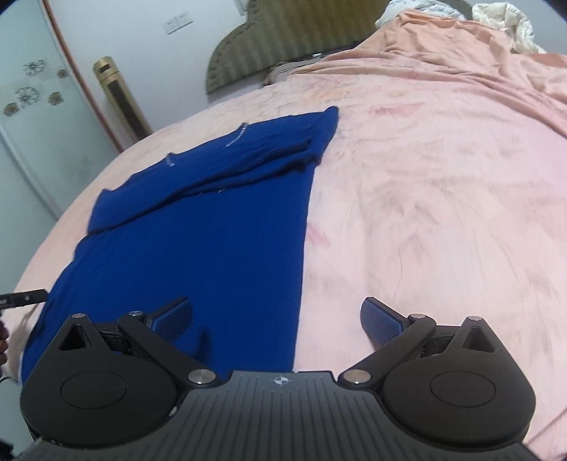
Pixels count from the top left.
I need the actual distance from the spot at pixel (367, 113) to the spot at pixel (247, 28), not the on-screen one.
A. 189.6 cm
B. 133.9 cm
B.
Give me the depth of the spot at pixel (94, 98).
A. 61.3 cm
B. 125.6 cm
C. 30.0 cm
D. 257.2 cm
B.
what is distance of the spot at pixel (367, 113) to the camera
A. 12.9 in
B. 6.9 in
A.
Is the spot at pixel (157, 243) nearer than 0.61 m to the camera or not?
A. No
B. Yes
B.
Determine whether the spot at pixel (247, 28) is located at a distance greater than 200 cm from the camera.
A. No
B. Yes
A.
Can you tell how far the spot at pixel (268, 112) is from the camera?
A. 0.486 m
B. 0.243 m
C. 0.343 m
A.
